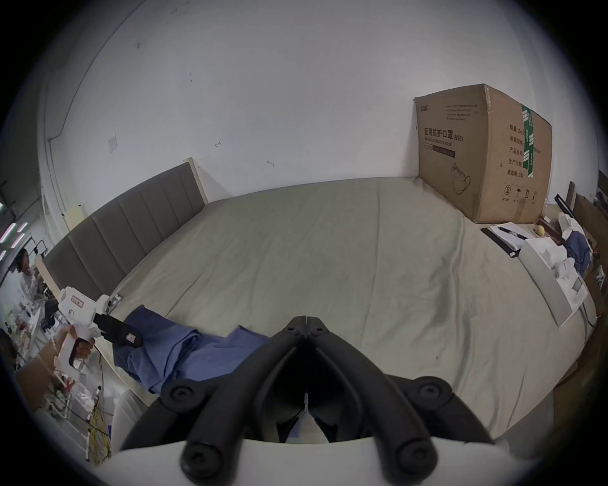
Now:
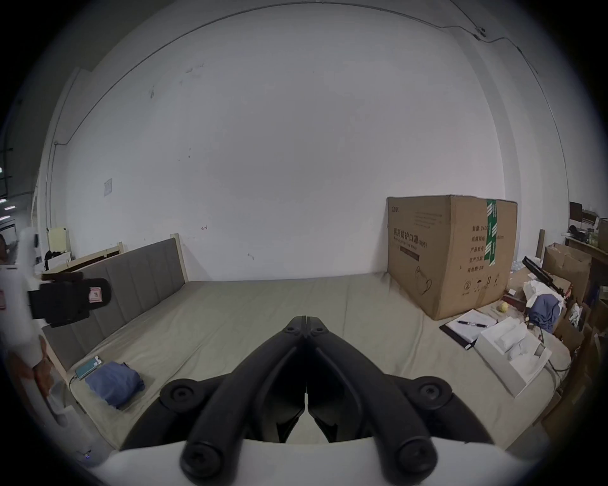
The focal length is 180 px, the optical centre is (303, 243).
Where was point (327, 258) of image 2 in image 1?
[354, 158]
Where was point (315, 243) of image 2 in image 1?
[339, 143]
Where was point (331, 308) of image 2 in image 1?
[362, 203]
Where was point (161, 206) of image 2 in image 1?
[169, 137]
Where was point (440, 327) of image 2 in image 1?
[482, 230]
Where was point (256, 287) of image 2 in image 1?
[279, 193]
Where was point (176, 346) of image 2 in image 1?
[194, 258]
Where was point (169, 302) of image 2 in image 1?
[189, 224]
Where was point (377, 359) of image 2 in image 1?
[419, 250]
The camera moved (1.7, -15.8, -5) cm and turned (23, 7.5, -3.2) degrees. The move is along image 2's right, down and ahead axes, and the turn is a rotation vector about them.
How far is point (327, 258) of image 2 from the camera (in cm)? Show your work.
Same point in image 1: (354, 158)
Lens distortion: too large to triangulate
Depth: about 116.0 cm
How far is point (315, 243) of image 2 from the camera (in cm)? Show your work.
Same point in image 1: (339, 143)
Lens distortion: too large to triangulate
Depth: about 114.6 cm
